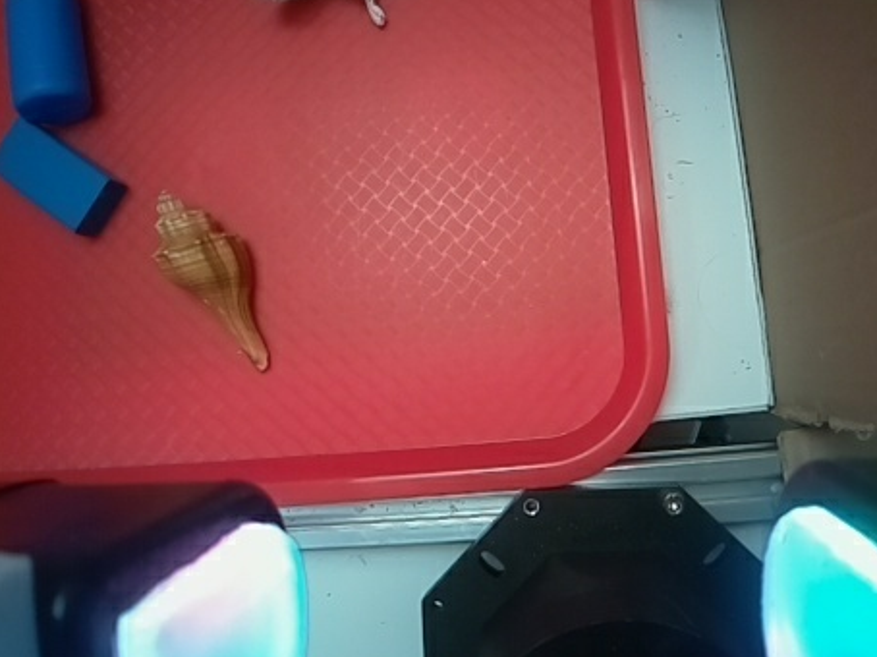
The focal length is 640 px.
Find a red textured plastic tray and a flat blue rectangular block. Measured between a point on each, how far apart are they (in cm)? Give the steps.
Red textured plastic tray: at (470, 285), depth ~ 29.2 cm
Flat blue rectangular block: at (58, 178), depth ~ 28.5 cm
Offset in the image plane ~ 19.9 cm
Depth offset = 29.2 - 28.5 = 0.7 cm
Total distance = sqrt(offset in the image plane**2 + depth offset**2) = sqrt(19.9**2 + 0.7**2) = 19.9 cm
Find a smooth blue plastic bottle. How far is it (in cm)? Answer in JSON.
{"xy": [45, 24], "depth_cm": 28.5}
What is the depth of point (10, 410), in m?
0.287
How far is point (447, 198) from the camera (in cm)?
29.6
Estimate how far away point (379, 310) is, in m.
0.291
